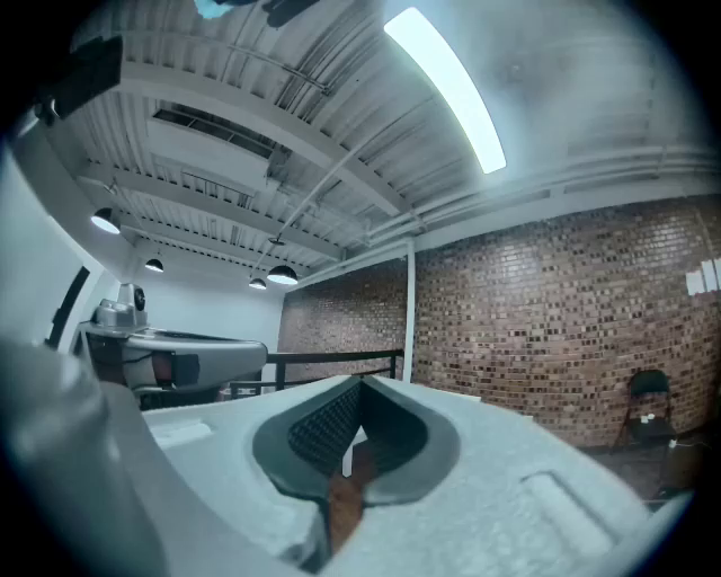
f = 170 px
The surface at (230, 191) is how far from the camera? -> 190.7 cm.
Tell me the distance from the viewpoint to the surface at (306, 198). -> 169.5 cm.
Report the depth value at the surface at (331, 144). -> 136.1 cm.
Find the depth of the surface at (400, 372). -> 215.2 cm.
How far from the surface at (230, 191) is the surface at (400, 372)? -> 355.4 cm.
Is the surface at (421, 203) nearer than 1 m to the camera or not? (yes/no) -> No.
